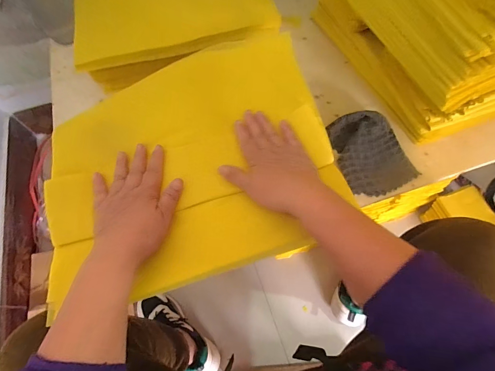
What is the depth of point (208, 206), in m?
0.366
